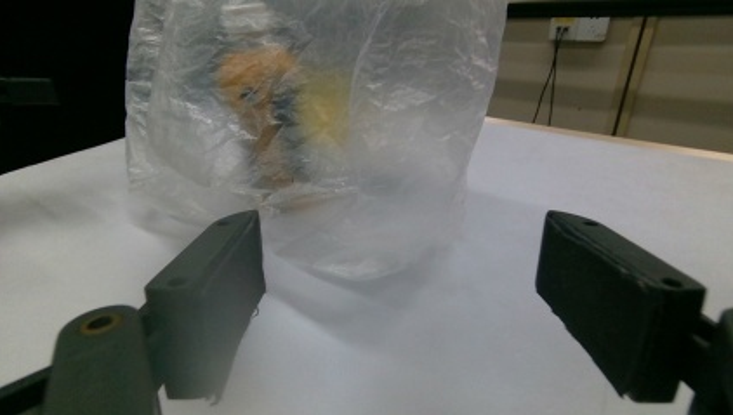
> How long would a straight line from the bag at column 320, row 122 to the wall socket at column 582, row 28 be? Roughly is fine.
139cm.
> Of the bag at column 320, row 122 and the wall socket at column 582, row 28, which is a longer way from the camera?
The wall socket.
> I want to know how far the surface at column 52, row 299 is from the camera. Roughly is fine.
27cm.
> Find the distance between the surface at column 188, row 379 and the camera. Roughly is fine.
7cm.
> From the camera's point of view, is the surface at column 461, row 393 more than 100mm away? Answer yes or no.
Yes.
